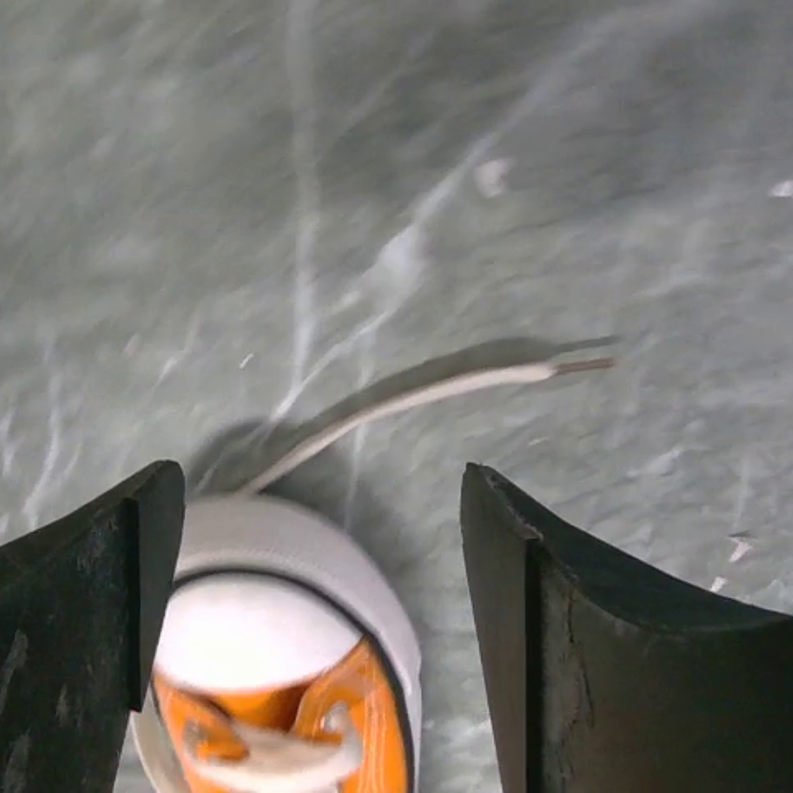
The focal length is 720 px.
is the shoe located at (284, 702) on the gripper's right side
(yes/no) No.
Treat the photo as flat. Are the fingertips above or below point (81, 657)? Above.
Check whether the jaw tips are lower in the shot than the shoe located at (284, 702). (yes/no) No.
